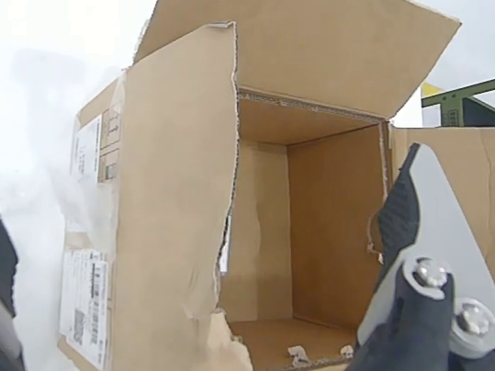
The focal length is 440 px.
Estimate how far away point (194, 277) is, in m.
0.231
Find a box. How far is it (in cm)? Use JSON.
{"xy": [233, 168], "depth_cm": 22.2}
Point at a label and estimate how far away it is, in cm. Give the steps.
Pixel: (86, 269)
Edge pixels: (82, 355), (85, 248)
Span in the image = √((85 - 82)² + (355 - 248)²) = 107 px
Physical span ≈ 8.2 cm
Depth = focal length · physical span / span in the image = 440 · 8.2 / 107 = 33.7 cm
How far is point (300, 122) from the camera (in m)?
0.476
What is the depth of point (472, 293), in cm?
8.7
